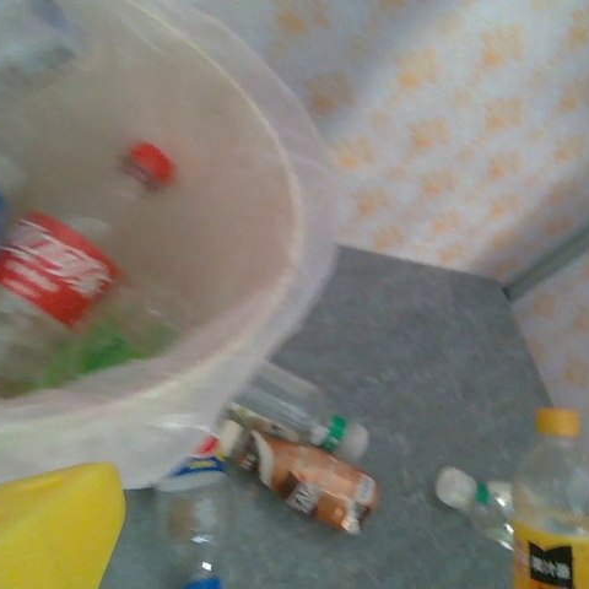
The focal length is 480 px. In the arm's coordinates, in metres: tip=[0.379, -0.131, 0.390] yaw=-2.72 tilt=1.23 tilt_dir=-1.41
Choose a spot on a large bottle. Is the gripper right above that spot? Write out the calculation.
Large bottle: pixel (53, 270)
Spot straight below the gripper: below the image
Error right in the image ~ -0.083 m
Error up in the image ~ 0.146 m
Image right, in the arm's axes = (cos(yaw), sin(yaw)) = (cos(-2.72), sin(-2.72)) = (-0.912, -0.409)
Image up, in the arm's axes = (-sin(yaw), cos(yaw)) = (0.409, -0.912)
Move = error right * image right + error up * image up = -0.083 * (-0.912, -0.409) + 0.146 * (0.409, -0.912) = (0.135, -0.099) m
Goal = tip + move = (0.379, -0.131) + (0.135, -0.099) = (0.514, -0.230) m
Distance to move = sqrt(0.135**2 + (-0.099)**2) = 0.167 m
Lined up (within 0.02 m)? 0.167 >= 0.02, so no
